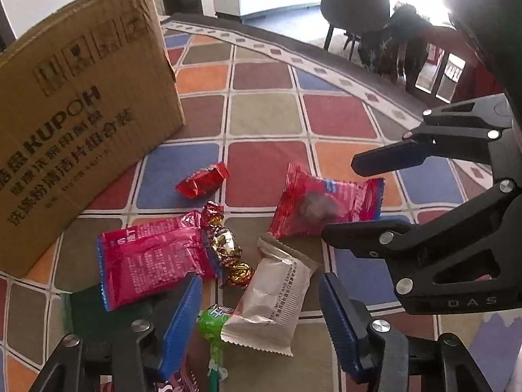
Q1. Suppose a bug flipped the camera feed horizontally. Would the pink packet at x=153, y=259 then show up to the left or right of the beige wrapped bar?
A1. right

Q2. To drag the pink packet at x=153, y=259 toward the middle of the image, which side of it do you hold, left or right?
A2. right

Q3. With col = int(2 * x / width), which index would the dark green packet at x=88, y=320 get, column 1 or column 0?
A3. column 0

